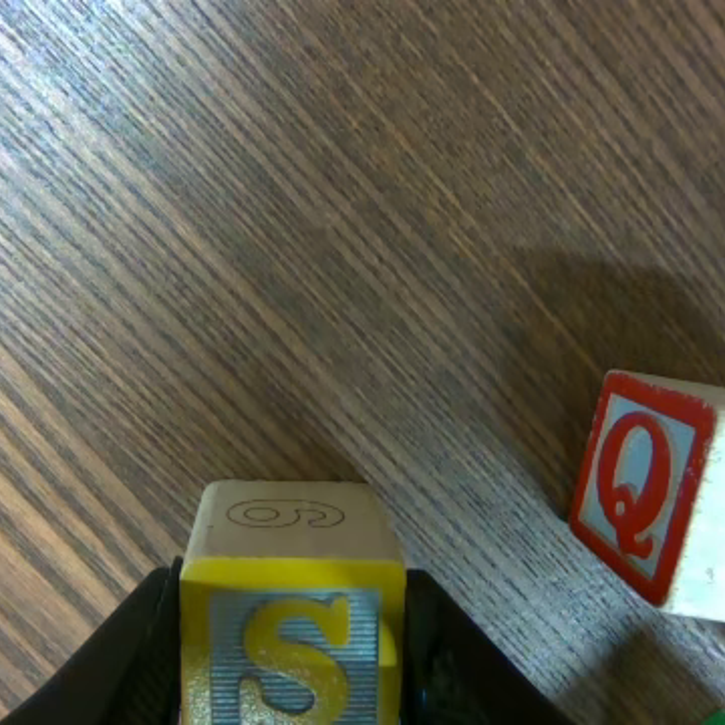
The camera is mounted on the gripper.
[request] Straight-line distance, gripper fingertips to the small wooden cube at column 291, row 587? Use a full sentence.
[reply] The Euclidean distance from the gripper fingertips to the small wooden cube at column 291, row 587 is 1.3 centimetres.
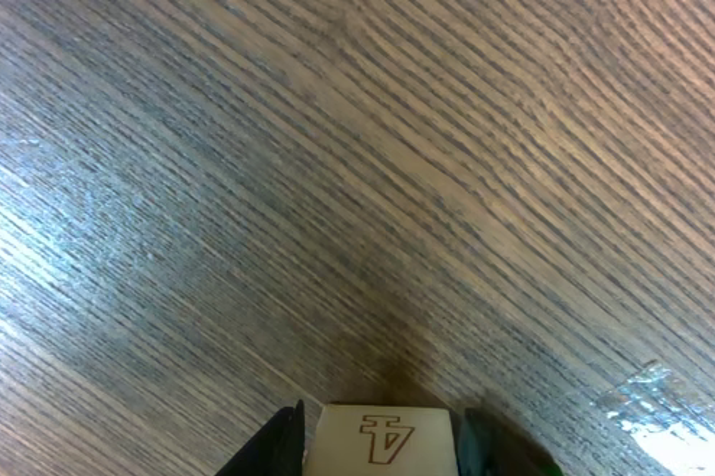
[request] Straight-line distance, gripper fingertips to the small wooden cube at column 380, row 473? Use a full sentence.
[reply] The Euclidean distance from the gripper fingertips to the small wooden cube at column 380, row 473 is 0.9 centimetres.
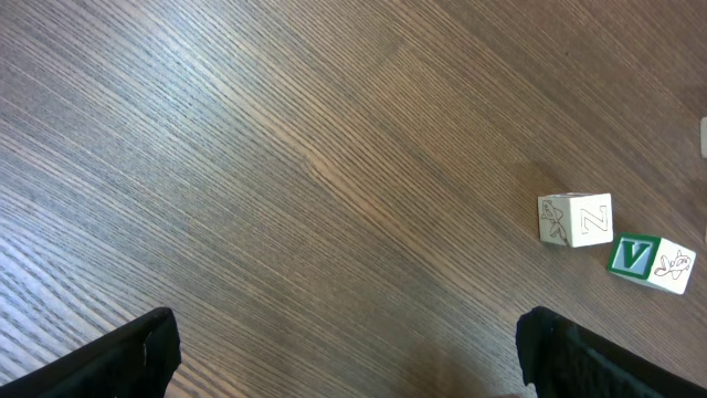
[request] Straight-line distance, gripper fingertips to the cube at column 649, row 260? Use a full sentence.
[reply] The Euclidean distance from the gripper fingertips to the cube at column 649, row 260 is 22.9 centimetres.
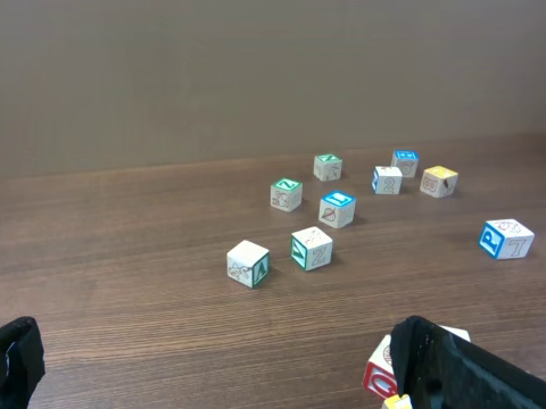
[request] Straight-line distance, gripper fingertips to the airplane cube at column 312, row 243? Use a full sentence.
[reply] The Euclidean distance from the gripper fingertips to the airplane cube at column 312, row 243 is 27.6 centimetres.
